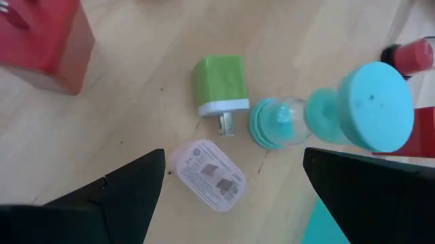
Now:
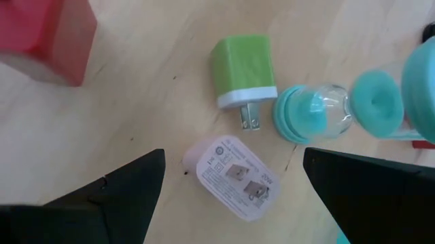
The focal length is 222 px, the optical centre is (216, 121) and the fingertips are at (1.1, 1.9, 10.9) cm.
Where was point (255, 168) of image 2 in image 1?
[227, 167]
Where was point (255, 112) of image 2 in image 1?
[230, 120]
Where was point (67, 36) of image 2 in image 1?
[71, 54]
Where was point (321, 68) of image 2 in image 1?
[292, 83]
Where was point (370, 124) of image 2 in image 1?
[320, 132]
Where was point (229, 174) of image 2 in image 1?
[204, 172]
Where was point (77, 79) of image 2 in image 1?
[75, 89]
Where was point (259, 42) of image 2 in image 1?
[235, 62]
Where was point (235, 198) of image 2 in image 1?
[209, 192]
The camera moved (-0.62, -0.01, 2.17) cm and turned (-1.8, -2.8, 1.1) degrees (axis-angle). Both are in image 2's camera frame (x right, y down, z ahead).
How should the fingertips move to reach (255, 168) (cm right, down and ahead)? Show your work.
Match in image 1: (227, 167)
Lens distortion: small, but the shift is too small to rely on once the turn is undone
Depth by eye ~ 10.9 cm
Right of the camera = (x - centre x) * depth / focal length = (255 - 216) * 10.9 / 222 = 1.9 cm
Down from the camera = (y - centre y) * depth / focal length = (168 - 121) * 10.9 / 222 = 2.3 cm
From the fingertips = (right, down, depth) - fingertips = (1.9, 2.3, 10.9) - (1.1, 1.9, 10.9) = (0.8, 0.4, 0.0) cm
Is that point where the fingertips would close? yes
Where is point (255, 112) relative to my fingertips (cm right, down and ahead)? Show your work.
Match in image 1: (230, 120)
Lens distortion: small
With the camera's turn undone = (230, 120) rotated by (1.8, 2.8, -1.1) degrees = (241, 113)
Shift in x = 241 - 255 = -14 px
Pixels from centre = 241 - 216 = 25 px
Depth = (focal length * move right - pixels from centre * move ahead) / shift = (222 * (-0.62) - 25 * 2.17) / (-14) = (-137.64 - 54.25) / (-14) = -191.89 / (-14) = 13.7 cm
Right of the camera = (x - centre x) * depth / focal length = (255 - 216) * 13.7 / 222 = 2.4 cm
Down from the camera = (y - centre y) * depth / focal length = (112 - 121) * 13.7 / 222 = -0.6 cm
From the fingertips = (right, down, depth) - fingertips = (2.4, -0.6, 13.7) - (1.1, 1.9, 10.9) = (1.3, -2.5, 2.8) cm
Is that point where the fingertips would close? no
